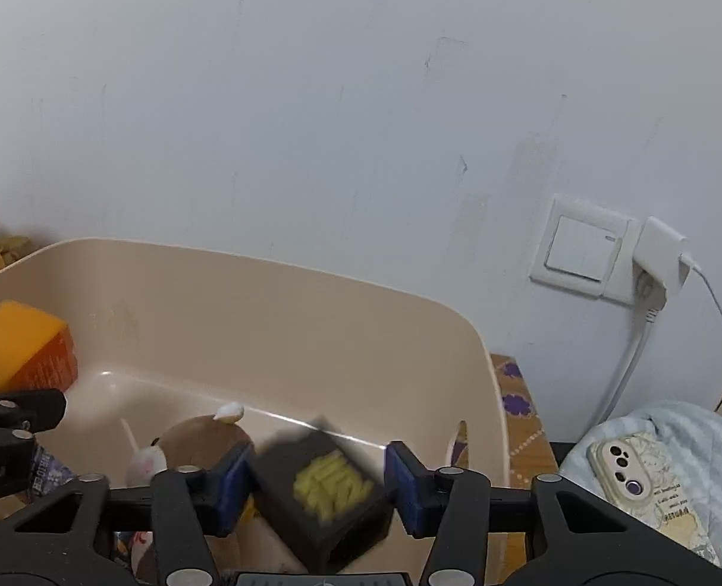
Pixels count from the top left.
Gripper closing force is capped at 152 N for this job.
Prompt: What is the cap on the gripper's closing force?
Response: 152 N

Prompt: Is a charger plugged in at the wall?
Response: Yes, it is.

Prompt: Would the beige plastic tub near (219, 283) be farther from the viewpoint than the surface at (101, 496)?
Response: yes

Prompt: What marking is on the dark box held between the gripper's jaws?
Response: A patch of yellow-green stick-like shapes

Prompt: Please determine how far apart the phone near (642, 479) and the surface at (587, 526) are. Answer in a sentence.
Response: Measured point to point, the phone near (642, 479) and the surface at (587, 526) are 0.312 m apart.

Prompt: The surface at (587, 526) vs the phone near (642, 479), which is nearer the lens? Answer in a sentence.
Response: Of the surface at (587, 526) and the phone near (642, 479), the one in front from the camera's view is the surface at (587, 526).

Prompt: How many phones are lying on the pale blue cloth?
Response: One

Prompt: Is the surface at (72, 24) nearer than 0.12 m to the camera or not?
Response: no

